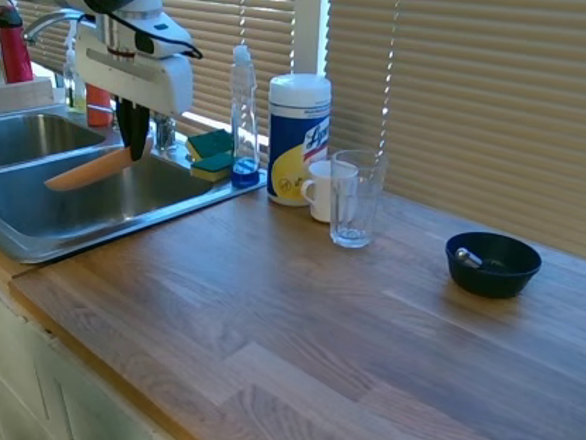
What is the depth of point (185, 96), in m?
0.732
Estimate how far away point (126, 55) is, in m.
0.728
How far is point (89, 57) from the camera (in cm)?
78.4
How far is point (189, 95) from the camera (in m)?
0.738
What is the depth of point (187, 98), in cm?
73.5
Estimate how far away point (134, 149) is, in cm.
83.0
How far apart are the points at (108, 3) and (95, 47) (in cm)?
17.1
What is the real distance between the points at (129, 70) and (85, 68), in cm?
8.9
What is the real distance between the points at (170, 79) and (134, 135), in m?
0.133
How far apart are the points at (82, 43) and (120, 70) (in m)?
0.076
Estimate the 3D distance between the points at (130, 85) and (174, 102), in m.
0.082
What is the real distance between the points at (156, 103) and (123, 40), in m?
0.087
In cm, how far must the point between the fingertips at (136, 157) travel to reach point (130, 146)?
2.3
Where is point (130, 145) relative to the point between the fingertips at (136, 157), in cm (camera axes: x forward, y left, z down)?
-2.0, 0.4, -1.4
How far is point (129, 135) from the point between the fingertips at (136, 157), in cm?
4.1
